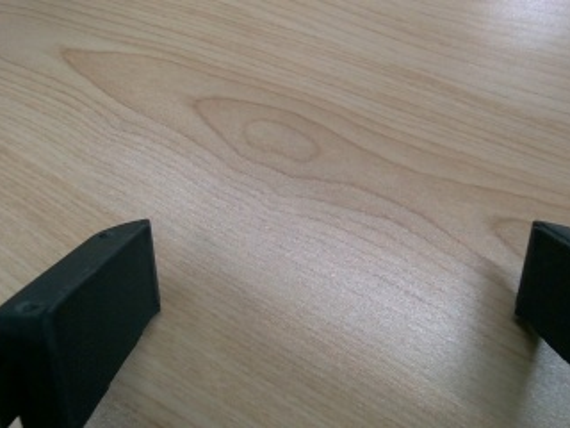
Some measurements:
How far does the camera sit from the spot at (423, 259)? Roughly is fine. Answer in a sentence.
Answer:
From the look of it, the spot at (423, 259) is 10 centimeters from the camera.
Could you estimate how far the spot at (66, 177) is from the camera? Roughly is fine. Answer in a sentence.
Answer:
Relative to the camera, the spot at (66, 177) sits at a depth of 12 centimeters.
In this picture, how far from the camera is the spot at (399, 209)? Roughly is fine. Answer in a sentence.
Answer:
In this image, the depth of the spot at (399, 209) is roughly 11 centimeters.
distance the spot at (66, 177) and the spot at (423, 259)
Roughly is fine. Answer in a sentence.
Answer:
A string stretched from the spot at (66, 177) to the spot at (423, 259) would measure 11 centimeters.
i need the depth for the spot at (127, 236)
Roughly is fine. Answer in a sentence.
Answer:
Along the camera's viewing axis, the spot at (127, 236) is 8 centimeters out.
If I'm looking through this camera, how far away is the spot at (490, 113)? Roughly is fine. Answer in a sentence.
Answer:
The range from the camera to the spot at (490, 113) is 12 centimeters.
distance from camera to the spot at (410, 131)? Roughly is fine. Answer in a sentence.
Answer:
The spot at (410, 131) appears at a camera distance of 12 centimeters.
